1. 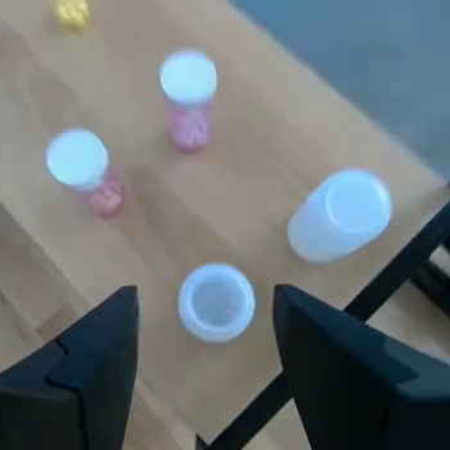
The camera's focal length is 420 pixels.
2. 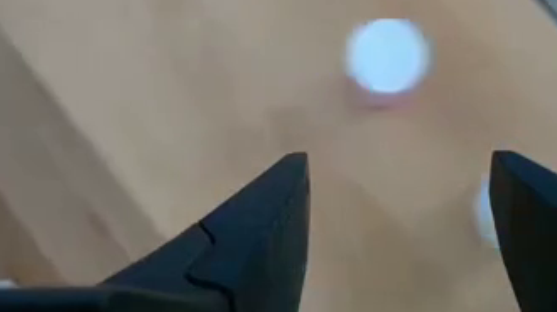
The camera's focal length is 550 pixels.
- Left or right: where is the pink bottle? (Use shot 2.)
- Right.
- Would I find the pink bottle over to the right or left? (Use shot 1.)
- Left.
